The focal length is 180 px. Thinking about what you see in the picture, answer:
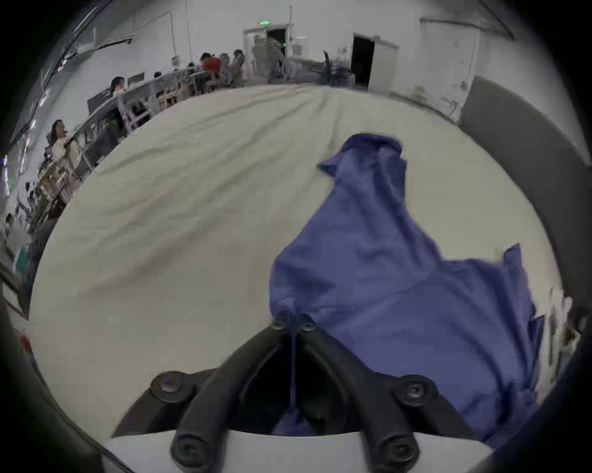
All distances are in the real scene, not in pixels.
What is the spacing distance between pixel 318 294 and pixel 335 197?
121 millimetres

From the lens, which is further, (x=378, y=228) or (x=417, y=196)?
(x=417, y=196)

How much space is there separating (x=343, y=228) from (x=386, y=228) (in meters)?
0.054

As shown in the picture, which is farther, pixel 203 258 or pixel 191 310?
pixel 203 258

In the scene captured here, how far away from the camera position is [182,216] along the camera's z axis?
0.187 meters

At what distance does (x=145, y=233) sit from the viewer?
0.171 meters

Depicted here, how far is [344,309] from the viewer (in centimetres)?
14.4

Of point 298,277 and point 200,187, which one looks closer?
point 298,277

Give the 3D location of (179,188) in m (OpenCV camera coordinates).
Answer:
(-0.172, -0.072, 0.217)

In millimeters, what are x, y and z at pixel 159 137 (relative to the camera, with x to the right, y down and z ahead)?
(-416, -305, 371)

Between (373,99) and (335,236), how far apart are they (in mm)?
971

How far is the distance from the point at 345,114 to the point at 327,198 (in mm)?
392

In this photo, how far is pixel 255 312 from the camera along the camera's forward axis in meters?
0.133

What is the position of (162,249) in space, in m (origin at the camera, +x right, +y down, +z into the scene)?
(-0.150, 0.014, 0.160)

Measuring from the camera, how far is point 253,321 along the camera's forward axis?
128 millimetres

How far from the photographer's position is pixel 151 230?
174 millimetres

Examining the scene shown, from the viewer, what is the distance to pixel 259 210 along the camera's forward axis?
0.193 meters

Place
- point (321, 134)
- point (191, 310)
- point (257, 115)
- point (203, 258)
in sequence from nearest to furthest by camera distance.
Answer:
1. point (191, 310)
2. point (203, 258)
3. point (321, 134)
4. point (257, 115)

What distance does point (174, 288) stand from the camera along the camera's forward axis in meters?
0.137

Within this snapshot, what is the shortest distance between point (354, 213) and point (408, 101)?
24.748 ft

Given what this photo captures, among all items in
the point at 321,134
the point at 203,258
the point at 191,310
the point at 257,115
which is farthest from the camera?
the point at 257,115

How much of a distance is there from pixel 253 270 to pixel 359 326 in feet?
0.358

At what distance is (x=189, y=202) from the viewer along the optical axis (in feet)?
0.656
